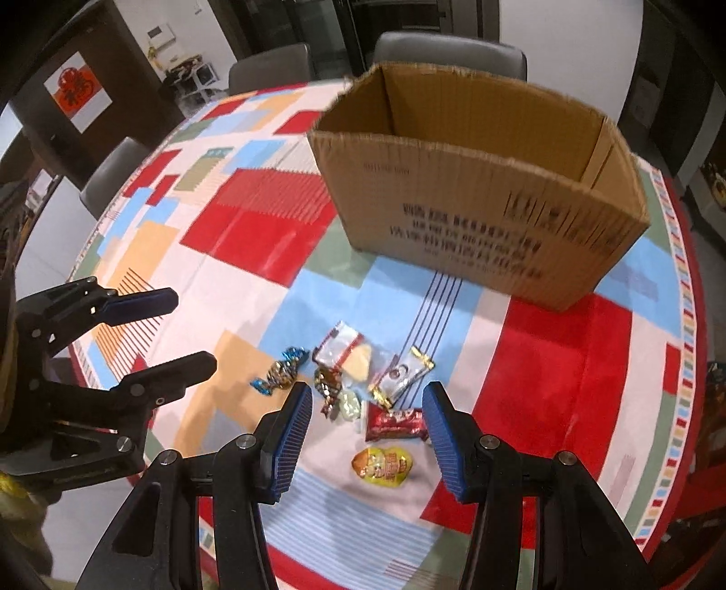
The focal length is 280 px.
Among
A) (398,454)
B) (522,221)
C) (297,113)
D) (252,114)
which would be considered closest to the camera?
(522,221)

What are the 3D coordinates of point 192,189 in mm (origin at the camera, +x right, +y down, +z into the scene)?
(-342, -240, 432)

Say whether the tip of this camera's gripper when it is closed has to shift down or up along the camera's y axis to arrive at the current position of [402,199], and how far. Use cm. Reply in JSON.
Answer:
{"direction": "up", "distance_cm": 11.7}

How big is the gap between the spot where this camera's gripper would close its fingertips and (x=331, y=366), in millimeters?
116

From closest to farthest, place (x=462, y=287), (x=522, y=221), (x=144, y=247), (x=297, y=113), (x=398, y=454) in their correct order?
(x=522, y=221) → (x=398, y=454) → (x=462, y=287) → (x=144, y=247) → (x=297, y=113)

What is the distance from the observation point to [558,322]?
22.8cm

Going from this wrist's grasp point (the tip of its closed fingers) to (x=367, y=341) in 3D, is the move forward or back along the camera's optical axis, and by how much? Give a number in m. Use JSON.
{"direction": "forward", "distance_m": 0.124}

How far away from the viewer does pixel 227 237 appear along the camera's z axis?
35.0cm

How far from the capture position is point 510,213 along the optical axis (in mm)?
150

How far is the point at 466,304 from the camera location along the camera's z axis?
0.831 feet

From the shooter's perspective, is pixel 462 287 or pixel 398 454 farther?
pixel 462 287

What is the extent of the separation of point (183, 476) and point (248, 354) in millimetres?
231

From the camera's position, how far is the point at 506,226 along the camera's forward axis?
0.163 m

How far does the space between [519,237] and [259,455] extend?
190 mm

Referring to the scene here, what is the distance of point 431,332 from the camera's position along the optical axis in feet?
0.819

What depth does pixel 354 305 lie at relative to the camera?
0.898 feet

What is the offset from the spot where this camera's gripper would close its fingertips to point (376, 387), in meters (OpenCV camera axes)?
(0.007, 0.027, 0.105)

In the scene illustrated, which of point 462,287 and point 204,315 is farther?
point 204,315

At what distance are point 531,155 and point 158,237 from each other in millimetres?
590

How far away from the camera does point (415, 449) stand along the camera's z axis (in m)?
0.214

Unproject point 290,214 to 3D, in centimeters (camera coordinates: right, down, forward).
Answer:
(-10.0, -12.8, 33.9)

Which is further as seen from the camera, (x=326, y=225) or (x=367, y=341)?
(x=326, y=225)

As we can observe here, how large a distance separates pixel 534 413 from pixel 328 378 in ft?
0.610

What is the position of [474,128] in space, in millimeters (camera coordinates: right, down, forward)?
(112, -191, 229)

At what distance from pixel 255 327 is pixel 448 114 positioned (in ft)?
1.005

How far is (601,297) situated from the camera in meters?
0.225

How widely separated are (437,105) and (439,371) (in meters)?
0.263
